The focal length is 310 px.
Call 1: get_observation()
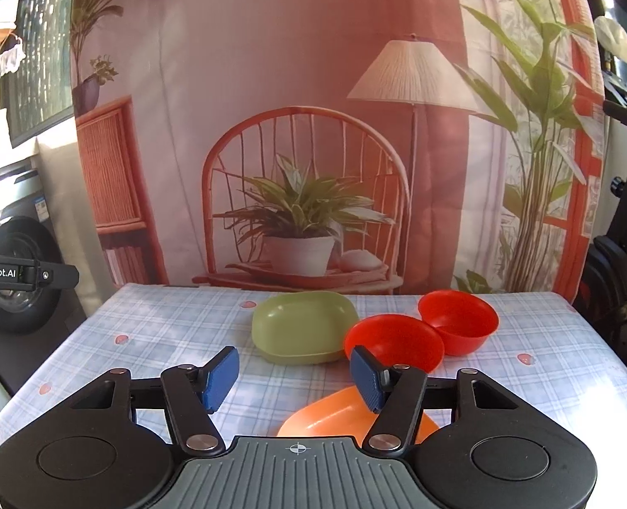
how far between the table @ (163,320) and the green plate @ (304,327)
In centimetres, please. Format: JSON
{"answer_cm": 24.0}
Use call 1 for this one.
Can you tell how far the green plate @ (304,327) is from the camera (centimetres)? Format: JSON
{"answer_cm": 44.2}
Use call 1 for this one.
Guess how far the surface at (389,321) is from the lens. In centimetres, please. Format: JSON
{"answer_cm": 38.4}
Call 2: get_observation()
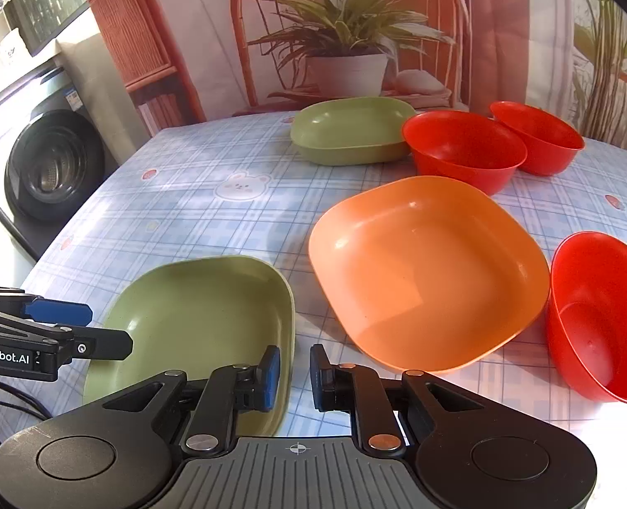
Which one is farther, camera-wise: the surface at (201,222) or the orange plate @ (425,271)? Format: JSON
{"answer": "surface at (201,222)"}
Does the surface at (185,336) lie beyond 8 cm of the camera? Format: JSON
{"answer": true}
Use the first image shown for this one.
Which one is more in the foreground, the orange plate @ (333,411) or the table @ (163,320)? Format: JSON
{"answer": "orange plate"}
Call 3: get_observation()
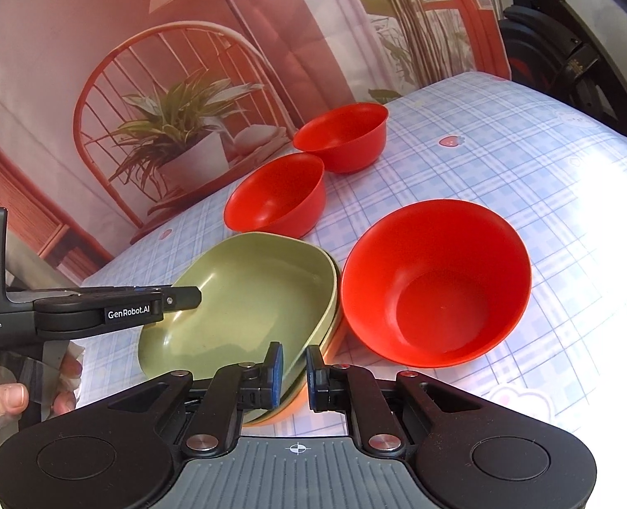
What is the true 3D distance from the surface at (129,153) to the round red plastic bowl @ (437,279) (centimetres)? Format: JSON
{"answer_cm": 56.9}
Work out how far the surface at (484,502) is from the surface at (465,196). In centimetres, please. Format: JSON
{"answer_cm": 26.6}
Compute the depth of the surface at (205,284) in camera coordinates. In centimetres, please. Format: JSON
{"answer_cm": 23.2}
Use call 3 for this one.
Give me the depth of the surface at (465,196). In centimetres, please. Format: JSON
{"answer_cm": 25.7}
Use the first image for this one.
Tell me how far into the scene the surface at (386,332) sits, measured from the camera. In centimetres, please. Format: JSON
{"answer_cm": 38.4}
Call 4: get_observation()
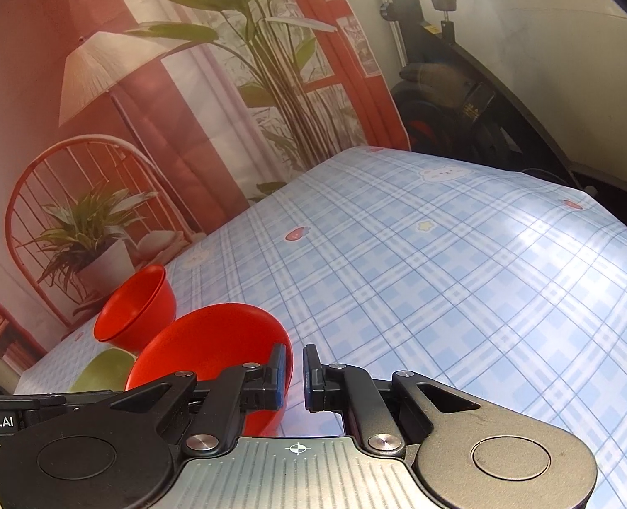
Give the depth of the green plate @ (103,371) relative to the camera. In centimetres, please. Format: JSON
{"answer_cm": 25.6}
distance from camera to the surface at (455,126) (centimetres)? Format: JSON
{"answer_cm": 58.3}
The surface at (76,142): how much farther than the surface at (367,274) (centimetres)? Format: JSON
{"answer_cm": 16.8}
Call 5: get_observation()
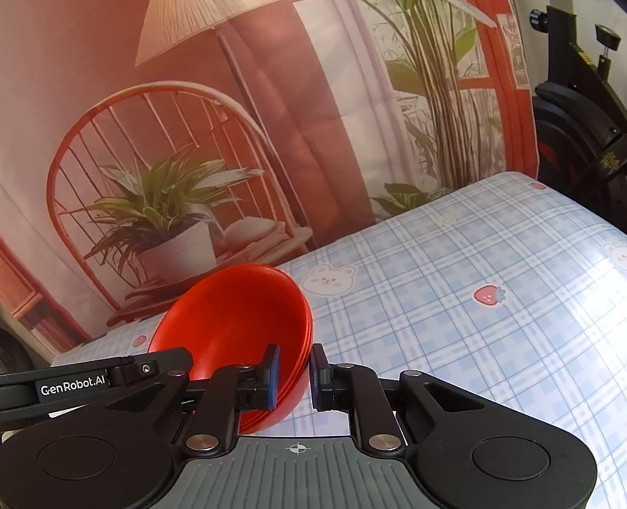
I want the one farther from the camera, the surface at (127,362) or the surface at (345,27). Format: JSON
{"answer": "surface at (345,27)"}
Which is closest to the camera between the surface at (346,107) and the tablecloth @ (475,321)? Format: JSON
{"answer": "tablecloth @ (475,321)"}
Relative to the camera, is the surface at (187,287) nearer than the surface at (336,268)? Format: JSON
{"answer": false}
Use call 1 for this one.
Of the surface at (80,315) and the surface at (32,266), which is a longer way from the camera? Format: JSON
{"answer": "surface at (80,315)"}
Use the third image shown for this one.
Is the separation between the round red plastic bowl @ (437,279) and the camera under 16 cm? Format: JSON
{"answer": false}
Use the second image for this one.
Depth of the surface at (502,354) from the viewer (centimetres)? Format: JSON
{"answer_cm": 15.9}
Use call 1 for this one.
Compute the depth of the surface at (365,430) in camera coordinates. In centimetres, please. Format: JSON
{"answer_cm": 27.6}
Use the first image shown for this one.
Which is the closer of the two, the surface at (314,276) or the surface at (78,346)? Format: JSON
{"answer": "surface at (78,346)"}
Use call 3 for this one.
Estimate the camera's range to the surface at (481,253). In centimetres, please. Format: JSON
{"answer_cm": 18.9}
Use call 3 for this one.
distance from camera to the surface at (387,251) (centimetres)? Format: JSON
{"answer_cm": 21.6}
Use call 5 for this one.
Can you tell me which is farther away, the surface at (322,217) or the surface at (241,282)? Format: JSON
{"answer": "surface at (322,217)"}
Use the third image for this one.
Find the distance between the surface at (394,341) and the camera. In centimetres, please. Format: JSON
{"answer_cm": 19.3}
